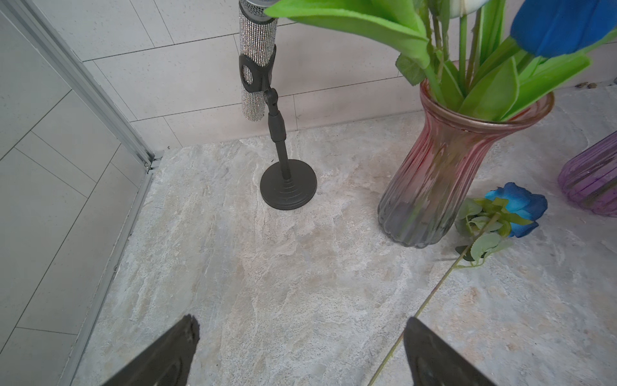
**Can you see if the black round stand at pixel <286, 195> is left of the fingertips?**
yes

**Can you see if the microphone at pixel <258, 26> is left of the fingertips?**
yes

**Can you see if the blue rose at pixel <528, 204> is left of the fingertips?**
no

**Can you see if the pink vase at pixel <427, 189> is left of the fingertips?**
no

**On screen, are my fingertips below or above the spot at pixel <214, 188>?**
below

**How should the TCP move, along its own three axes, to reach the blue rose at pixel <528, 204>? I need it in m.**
right 0.32 m, down 0.05 m and forward 0.20 m

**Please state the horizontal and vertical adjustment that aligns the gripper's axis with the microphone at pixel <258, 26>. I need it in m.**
left 0.04 m and up 0.14 m

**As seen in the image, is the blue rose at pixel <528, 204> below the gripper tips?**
no

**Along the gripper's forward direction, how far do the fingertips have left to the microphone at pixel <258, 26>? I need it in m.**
0.20 m

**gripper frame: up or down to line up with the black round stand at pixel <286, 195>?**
down

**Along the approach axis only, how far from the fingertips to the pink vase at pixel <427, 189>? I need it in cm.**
18 cm

